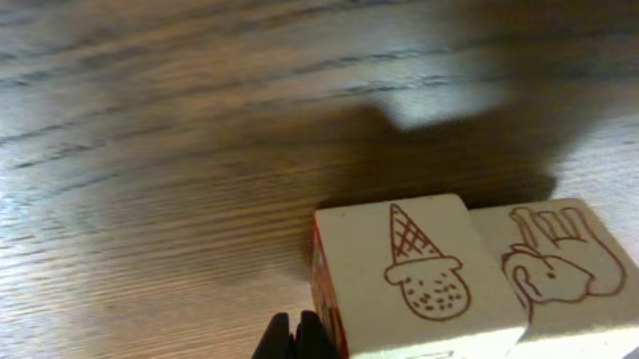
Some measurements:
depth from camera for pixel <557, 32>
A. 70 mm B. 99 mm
A
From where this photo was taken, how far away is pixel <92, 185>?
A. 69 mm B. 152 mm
A
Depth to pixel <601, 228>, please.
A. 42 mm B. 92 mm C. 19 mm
B
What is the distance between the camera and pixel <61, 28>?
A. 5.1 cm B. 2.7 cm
A
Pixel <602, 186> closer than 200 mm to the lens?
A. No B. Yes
B
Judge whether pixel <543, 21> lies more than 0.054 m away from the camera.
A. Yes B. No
A
